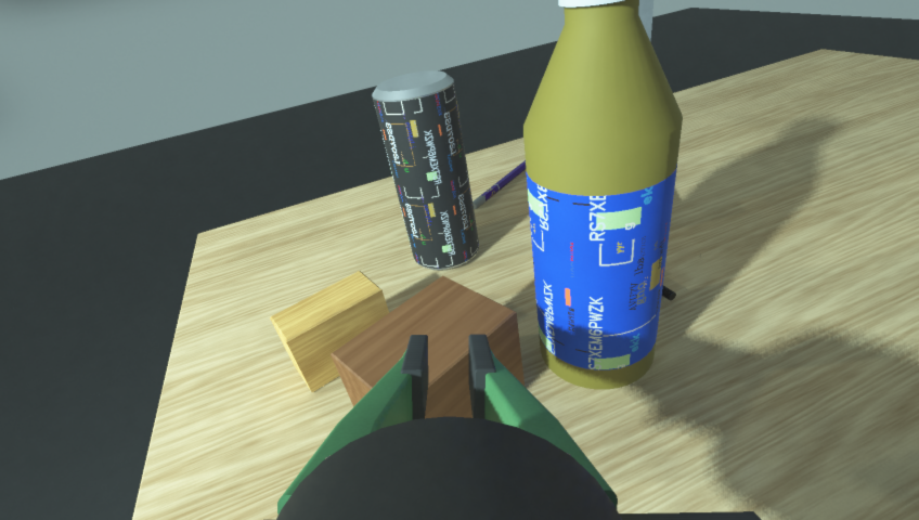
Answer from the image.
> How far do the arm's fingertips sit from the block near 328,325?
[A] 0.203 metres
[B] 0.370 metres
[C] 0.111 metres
C
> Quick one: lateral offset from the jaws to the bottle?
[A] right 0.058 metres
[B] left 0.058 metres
A
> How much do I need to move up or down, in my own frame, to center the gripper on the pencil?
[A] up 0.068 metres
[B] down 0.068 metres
A
